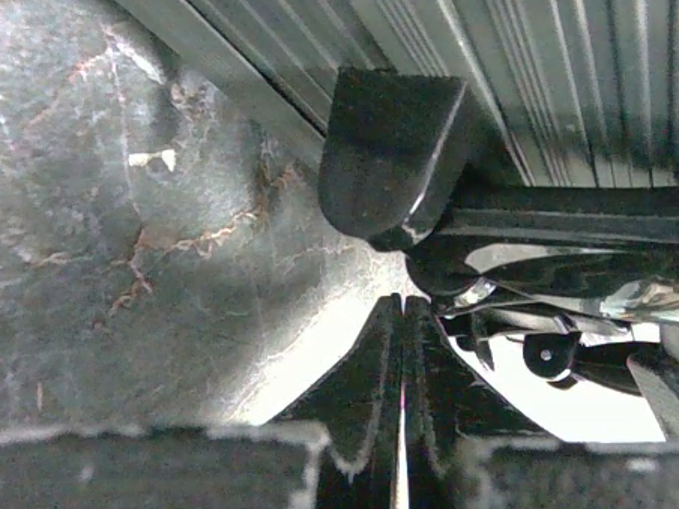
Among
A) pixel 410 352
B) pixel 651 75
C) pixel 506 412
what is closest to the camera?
pixel 651 75

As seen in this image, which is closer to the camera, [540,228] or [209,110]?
[540,228]

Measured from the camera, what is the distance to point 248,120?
0.12 metres

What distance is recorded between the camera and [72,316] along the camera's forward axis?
0.09 m

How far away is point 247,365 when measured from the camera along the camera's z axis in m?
0.13

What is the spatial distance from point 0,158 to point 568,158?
2.68 inches

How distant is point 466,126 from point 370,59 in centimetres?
1.3

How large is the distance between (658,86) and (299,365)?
10.3 centimetres

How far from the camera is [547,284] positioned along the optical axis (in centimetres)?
7.9

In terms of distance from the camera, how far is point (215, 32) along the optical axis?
76 millimetres

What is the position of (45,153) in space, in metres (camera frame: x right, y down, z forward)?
(-0.037, -0.013, 0.086)

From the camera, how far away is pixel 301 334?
143 mm

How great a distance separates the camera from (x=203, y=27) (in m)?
0.07

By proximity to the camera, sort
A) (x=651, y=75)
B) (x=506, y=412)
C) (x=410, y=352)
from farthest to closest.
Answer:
(x=410, y=352), (x=506, y=412), (x=651, y=75)

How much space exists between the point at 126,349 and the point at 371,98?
0.184 feet

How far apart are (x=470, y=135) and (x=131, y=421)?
70 mm

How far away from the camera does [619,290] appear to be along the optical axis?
7.3cm

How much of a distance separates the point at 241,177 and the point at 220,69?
0.03m

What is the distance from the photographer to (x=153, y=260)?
10.4 cm

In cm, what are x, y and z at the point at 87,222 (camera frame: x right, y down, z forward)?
(-3.4, -0.4, 9.3)

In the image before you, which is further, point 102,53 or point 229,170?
point 229,170

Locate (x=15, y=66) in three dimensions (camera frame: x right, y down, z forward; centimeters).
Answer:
(-3.8, -2.2, 8.0)

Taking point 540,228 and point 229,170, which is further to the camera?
point 229,170
